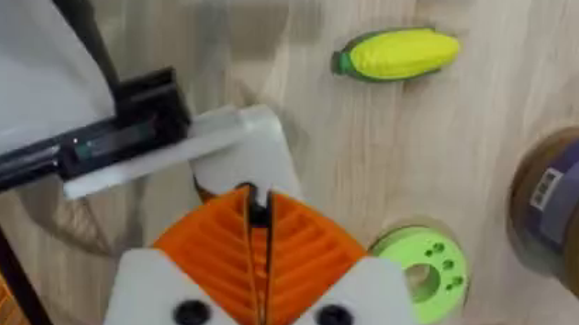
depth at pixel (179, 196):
16 inches
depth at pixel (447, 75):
16 inches
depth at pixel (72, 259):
15 inches
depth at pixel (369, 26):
15 inches
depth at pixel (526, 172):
17 inches
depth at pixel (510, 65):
17 inches
